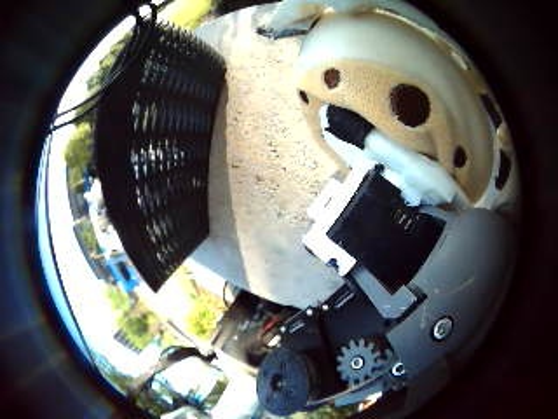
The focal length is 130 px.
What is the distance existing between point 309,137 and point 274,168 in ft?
0.170

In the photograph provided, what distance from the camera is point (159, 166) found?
0.100 meters

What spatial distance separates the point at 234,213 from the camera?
0.636 feet

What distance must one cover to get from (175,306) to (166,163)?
4440 millimetres

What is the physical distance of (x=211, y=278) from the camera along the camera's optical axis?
140.6cm

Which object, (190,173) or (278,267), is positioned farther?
(278,267)

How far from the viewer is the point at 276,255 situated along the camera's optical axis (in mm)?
201

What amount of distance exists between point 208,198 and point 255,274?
6.67 inches

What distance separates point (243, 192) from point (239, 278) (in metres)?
0.208

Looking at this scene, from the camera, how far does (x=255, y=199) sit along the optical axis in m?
0.173

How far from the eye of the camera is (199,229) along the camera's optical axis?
0.663 feet

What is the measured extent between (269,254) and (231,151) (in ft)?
0.530

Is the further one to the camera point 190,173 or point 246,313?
point 246,313

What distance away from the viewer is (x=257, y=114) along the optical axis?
0.437ft

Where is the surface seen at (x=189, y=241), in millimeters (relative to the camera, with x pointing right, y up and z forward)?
(-141, -57, 182)

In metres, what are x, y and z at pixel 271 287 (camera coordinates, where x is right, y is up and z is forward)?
(-0.014, -0.166, 0.245)

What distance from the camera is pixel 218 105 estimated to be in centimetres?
13.9

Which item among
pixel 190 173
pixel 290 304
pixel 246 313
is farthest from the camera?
pixel 246 313

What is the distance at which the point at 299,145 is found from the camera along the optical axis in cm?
13.4

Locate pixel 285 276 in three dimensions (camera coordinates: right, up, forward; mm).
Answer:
(13, -125, 217)

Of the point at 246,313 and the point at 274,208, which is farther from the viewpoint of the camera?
the point at 246,313

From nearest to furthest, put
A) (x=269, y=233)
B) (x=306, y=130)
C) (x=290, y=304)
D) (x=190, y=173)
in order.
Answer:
(x=306, y=130)
(x=190, y=173)
(x=269, y=233)
(x=290, y=304)

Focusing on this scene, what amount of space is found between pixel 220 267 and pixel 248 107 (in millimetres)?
317
